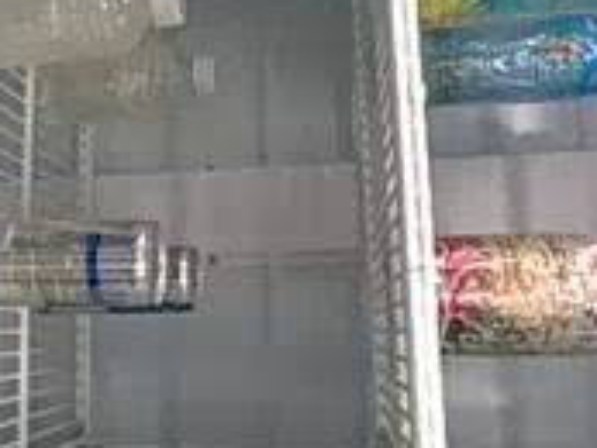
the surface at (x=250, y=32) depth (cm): 77.2
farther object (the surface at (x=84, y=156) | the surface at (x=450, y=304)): surface at (x=84, y=156)
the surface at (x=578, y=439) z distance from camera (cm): 71.5
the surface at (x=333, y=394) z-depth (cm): 72.9
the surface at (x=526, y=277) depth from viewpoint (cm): 41.1
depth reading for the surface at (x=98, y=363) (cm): 73.2
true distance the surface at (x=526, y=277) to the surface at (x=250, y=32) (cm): 45.6
